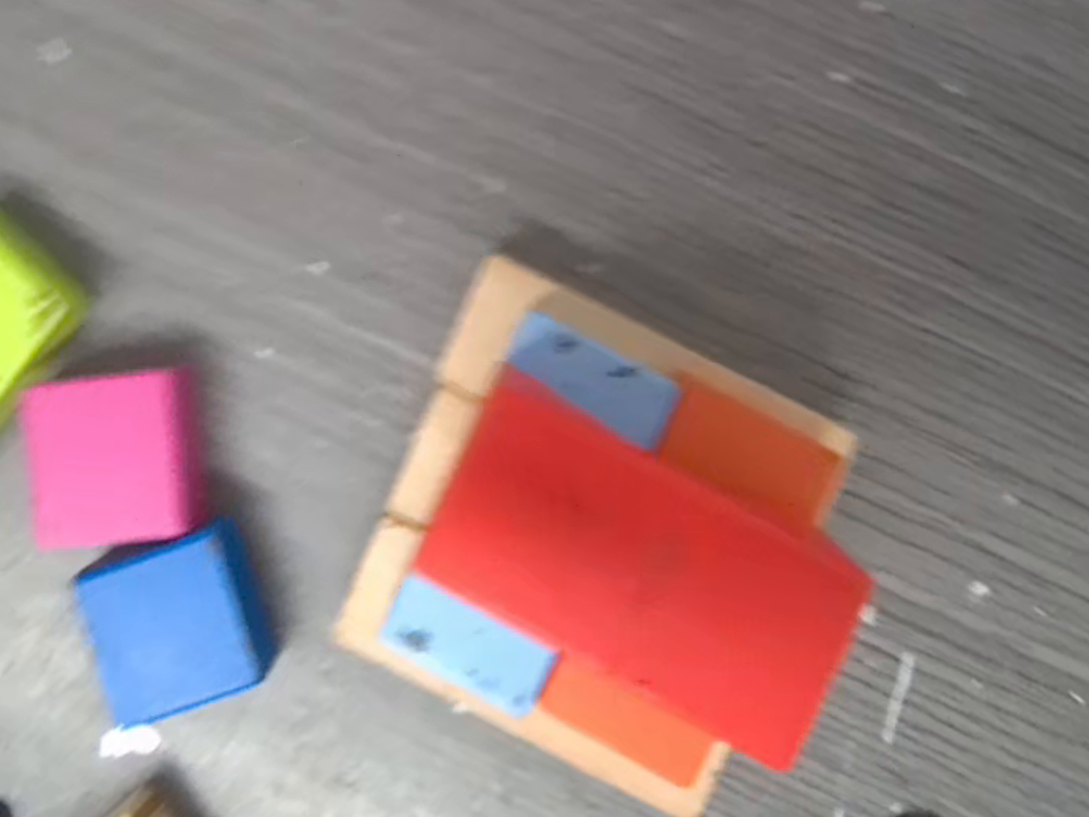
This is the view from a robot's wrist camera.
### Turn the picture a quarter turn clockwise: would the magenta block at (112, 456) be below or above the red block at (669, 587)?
above

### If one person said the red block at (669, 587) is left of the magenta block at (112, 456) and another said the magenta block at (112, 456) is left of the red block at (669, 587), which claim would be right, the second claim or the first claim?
the second claim

